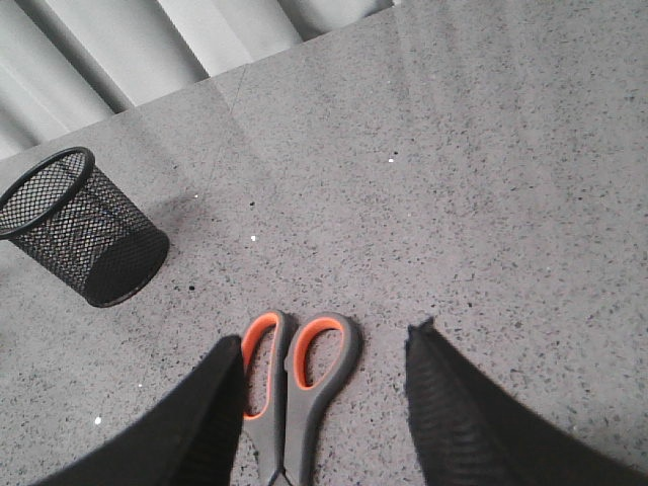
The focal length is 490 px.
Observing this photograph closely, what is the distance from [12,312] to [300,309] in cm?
30.1

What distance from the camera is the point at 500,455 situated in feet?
0.213

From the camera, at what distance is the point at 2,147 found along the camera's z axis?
730 millimetres

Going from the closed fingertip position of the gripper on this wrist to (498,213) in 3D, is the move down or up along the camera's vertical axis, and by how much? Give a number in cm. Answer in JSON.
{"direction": "up", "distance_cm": 4.3}

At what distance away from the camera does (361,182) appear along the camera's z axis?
0.367 metres

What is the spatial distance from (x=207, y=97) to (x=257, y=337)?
1.215 feet

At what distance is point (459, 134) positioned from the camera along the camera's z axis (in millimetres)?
357

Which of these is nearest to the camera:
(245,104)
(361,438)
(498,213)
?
(361,438)

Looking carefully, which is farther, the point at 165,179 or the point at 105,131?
the point at 105,131

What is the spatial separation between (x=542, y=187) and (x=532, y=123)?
6.2 cm

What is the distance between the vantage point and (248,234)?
0.383 metres

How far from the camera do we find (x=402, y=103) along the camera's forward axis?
412 mm

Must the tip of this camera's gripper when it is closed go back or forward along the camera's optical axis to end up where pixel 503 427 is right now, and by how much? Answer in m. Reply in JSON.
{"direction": "back", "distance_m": 0.045}

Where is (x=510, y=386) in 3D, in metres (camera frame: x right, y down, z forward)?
(0.083, 0.070, 0.228)

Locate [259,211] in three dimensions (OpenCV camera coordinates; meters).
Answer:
(-0.055, -0.017, 0.397)

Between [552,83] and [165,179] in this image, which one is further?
[165,179]

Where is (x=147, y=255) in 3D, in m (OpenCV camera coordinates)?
(-0.145, 0.019, 0.401)

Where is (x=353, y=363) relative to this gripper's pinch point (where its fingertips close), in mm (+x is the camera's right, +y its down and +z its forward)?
(13, 40, 153)

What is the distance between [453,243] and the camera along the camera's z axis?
29.5 cm

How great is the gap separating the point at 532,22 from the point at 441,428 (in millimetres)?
412

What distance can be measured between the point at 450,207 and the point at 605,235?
8.9cm

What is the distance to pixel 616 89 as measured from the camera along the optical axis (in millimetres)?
322

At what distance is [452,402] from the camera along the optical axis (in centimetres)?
8.2

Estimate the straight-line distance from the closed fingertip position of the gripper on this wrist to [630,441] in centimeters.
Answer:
15.0

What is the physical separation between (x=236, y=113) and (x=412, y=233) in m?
0.291

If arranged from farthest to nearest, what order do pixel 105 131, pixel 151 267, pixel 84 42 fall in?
pixel 105 131
pixel 84 42
pixel 151 267
